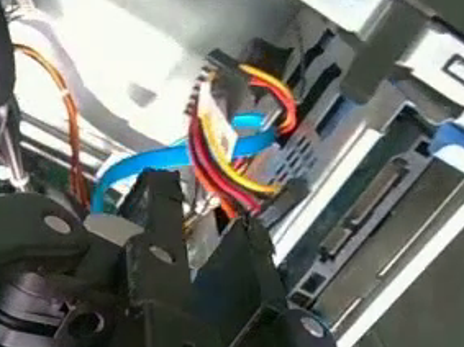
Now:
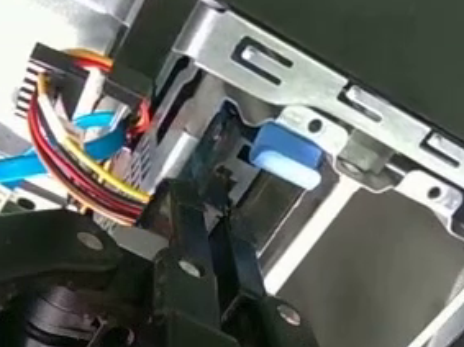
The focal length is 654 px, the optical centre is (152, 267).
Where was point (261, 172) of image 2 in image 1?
[433, 163]
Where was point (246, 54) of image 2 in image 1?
[453, 67]
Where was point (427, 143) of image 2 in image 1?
out of view
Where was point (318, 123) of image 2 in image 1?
out of view
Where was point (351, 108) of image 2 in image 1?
out of view
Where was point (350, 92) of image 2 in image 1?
out of view
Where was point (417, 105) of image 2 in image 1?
out of view
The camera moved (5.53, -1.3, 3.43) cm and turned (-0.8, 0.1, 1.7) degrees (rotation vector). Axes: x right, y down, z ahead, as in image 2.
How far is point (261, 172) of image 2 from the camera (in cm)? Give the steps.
In image 1: (433, 163)
Lens distortion: small
Without the rotation = (433, 163) rotated by (0.8, -0.1, -1.7) degrees = (429, 145)
Shift in x = 429 - 261 = 168 px
Pixels from centre = 429 - 152 = 277 px
Depth = (focal length × move right - pixels from centre × move ahead) / shift = (654 × 5.53 - 277 × 3.43) / 168 = (3616.62 - 950.11) / 168 = 2666.51 / 168 = 15.9 cm
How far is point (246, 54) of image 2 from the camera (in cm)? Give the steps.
In image 1: (453, 67)
Lens distortion: small
Without the rotation = (453, 67) rotated by (0.8, -0.1, -1.7) degrees = (447, 48)
Shift in x = 447 - 246 = 201 px
Pixels from centre = 447 - 152 = 295 px
Depth = (focal length × move right - pixels from centre × move ahead) / shift = (654 × 5.53 - 295 × 3.43) / 201 = (3616.62 - 1011.85) / 201 = 2604.77 / 201 = 13.0 cm
